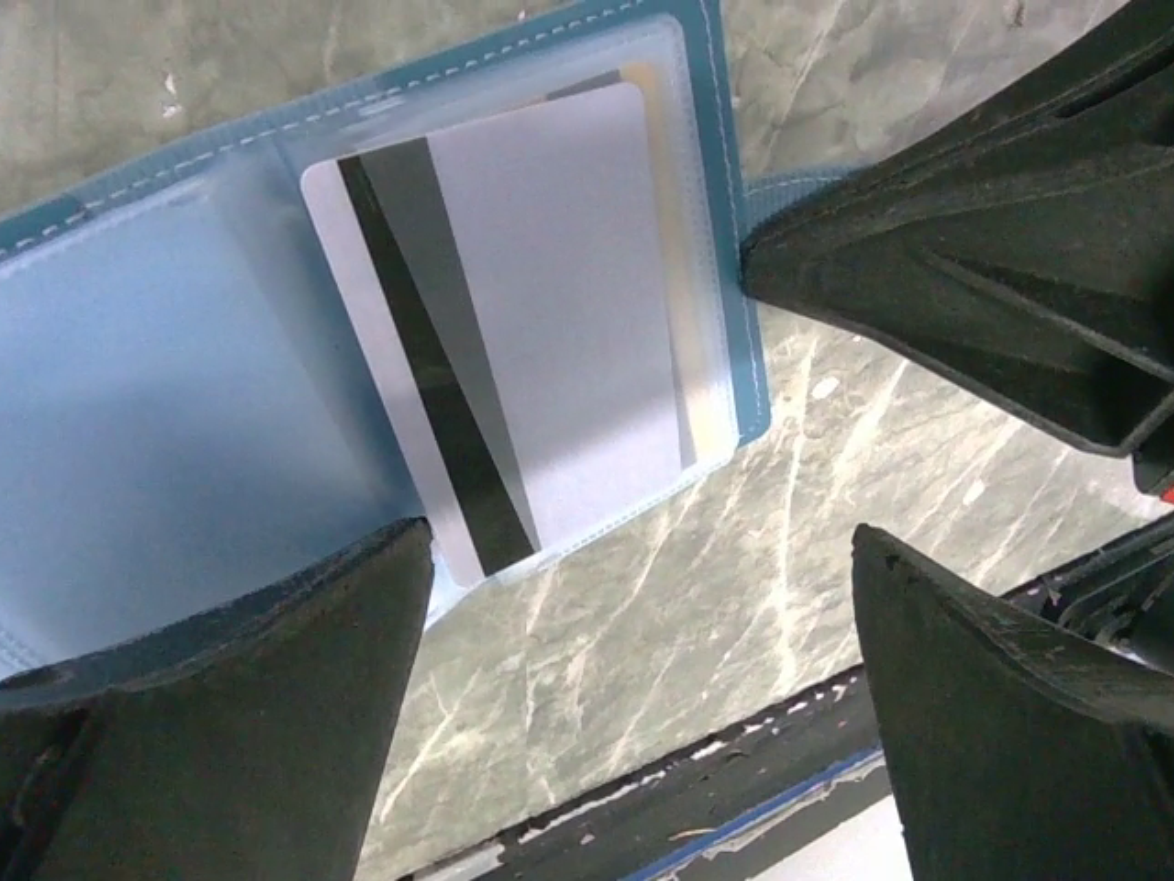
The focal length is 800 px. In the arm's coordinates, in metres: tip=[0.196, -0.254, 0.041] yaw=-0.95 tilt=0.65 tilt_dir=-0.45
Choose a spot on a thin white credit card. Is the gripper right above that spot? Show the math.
Thin white credit card: at (487, 221)
Spot straight below the gripper: (586, 482)
Error right in the image ~ -0.014 m
Error up in the image ~ 0.057 m
Image right, in the arm's axes = (cos(yaw), sin(yaw)) = (cos(-0.95), sin(-0.95)) = (0.582, -0.813)
Image up, in the arm's axes = (-sin(yaw), cos(yaw)) = (0.813, 0.582)
Move = error right * image right + error up * image up = -0.014 * (0.582, -0.813) + 0.057 * (0.813, 0.582) = (0.038, 0.045) m
Target = tip + move = (0.196, -0.254) + (0.038, 0.045) = (0.234, -0.209) m
Length of the move = sqrt(0.038**2 + 0.045**2) = 0.059 m
Lined up (within 0.02 m)? 0.059 >= 0.02, so no
